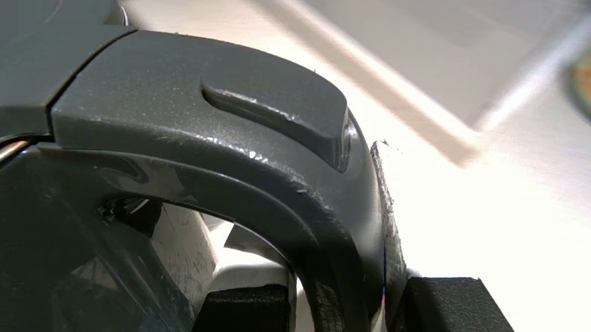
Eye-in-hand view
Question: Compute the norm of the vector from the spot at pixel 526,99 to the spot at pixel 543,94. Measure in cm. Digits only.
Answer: 3.6

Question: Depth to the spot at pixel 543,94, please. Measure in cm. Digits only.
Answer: 56.7

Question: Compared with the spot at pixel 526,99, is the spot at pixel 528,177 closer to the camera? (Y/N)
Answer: Y

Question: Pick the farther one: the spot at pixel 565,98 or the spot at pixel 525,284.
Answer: spot at pixel 565,98

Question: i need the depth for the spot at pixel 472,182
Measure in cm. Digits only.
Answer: 45.4

